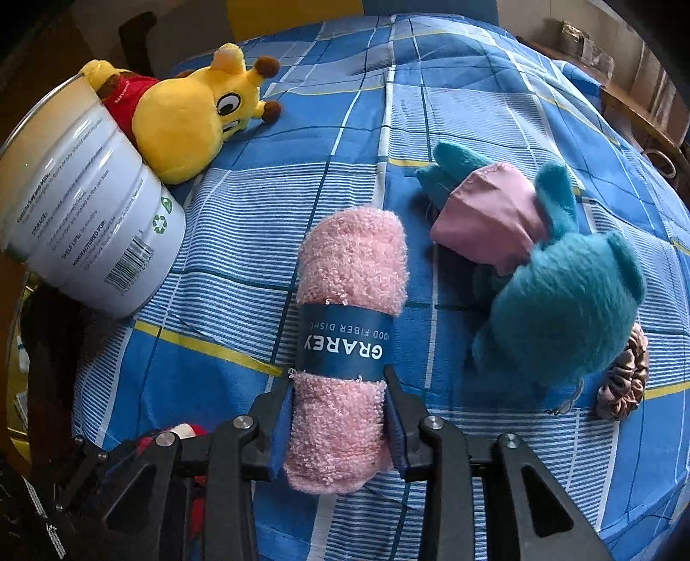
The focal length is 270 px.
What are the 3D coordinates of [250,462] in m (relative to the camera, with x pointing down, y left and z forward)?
(0.046, 0.025, 0.062)

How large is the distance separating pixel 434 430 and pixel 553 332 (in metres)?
0.055

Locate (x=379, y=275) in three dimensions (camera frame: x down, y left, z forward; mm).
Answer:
(-10, -15, 97)

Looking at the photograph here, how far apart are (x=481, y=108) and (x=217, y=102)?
0.815ft

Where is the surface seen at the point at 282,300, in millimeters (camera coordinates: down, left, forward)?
(0, 31, 143)

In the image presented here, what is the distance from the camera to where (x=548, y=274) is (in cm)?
7.3

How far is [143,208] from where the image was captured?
0.134 m

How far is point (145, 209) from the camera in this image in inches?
5.34

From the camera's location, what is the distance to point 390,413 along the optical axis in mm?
85

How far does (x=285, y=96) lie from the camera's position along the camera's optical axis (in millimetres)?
254

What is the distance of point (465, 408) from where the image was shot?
107 millimetres

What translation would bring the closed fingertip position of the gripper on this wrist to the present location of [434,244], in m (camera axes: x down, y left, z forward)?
(-0.069, -0.053, 0.013)

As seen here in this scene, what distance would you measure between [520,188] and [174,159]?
0.767 ft

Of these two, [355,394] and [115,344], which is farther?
[115,344]

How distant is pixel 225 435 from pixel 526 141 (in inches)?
11.45

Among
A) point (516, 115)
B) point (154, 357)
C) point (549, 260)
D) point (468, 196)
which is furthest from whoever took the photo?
point (516, 115)

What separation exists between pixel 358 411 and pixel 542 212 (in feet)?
0.374

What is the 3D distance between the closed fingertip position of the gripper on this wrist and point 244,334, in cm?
5.7

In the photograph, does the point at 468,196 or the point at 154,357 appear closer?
the point at 468,196

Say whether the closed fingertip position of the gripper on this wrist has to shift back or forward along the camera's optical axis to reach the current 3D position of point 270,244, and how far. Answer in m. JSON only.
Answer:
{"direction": "forward", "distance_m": 0.030}

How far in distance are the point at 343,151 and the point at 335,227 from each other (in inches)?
4.67

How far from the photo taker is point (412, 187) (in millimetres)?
161

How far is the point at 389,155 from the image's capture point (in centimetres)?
17.4

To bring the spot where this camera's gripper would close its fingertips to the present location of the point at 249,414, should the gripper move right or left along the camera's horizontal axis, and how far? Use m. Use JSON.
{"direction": "left", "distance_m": 0.032}

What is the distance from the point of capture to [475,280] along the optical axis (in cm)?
12.7

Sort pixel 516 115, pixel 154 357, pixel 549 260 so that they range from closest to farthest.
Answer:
pixel 549 260
pixel 154 357
pixel 516 115

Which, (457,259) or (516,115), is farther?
(516,115)
